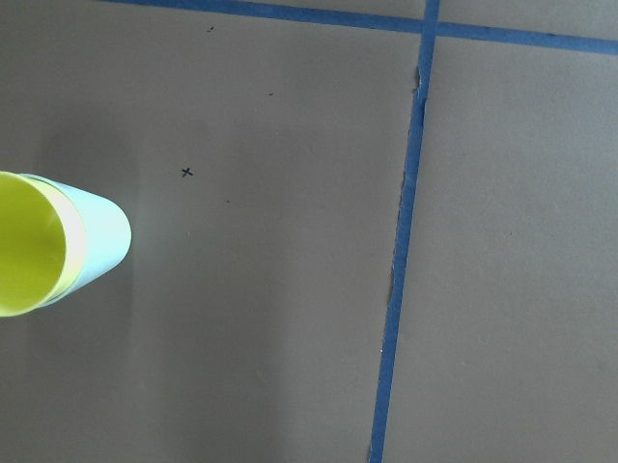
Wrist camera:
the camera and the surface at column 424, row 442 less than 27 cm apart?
no
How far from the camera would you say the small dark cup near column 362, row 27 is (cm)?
not in frame
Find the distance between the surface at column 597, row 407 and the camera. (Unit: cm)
33 cm
